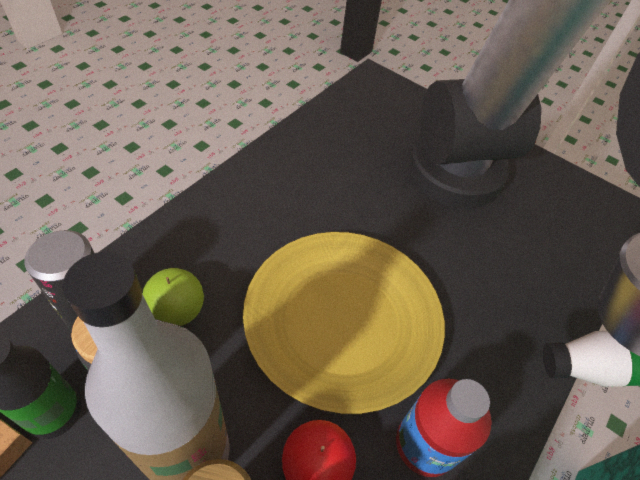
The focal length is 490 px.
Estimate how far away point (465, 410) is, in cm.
37.0
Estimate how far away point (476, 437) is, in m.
0.388
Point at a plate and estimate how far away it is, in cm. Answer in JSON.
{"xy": [343, 322], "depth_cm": 54.6}
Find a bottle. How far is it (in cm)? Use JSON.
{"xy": [444, 426], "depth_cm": 38.7}
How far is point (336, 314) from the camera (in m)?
0.552
